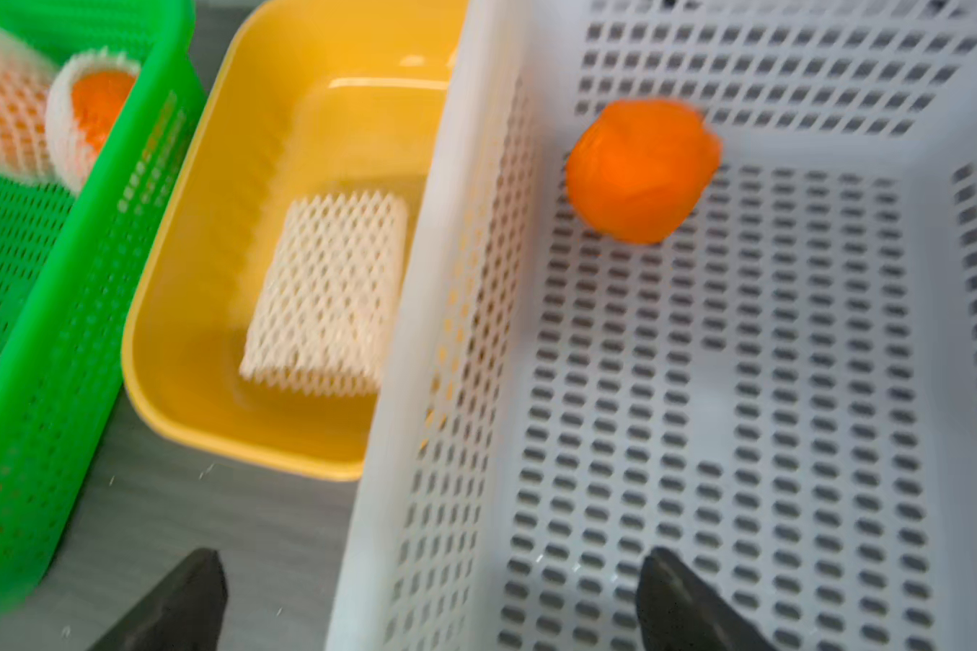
Tell the distance of the fingers tips to the white perforated basket at 841,393. 23.4 centimeters
Looking at the fingertips, which is closer: the yellow tub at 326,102 or the orange at 644,159? the orange
Report the depth value at the green basket at 14,388. 20.2 centimeters
